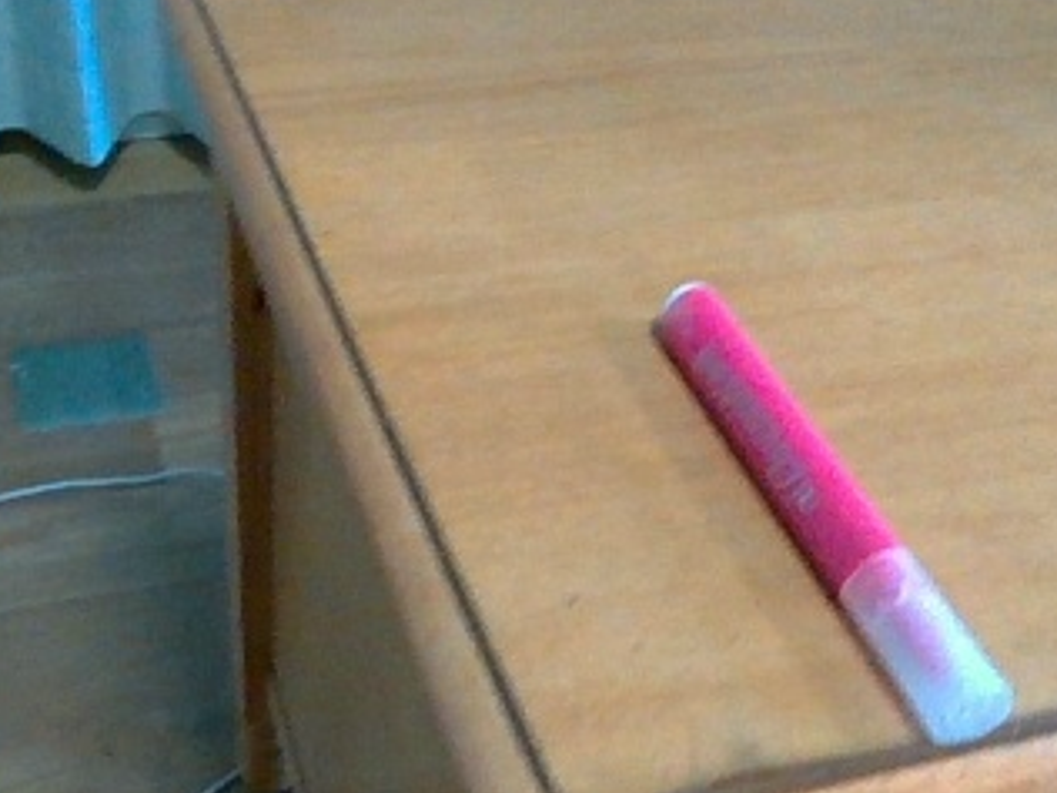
the pink marker distance from viewpoint: 0.287 meters
the pink marker real width: 0.018 meters
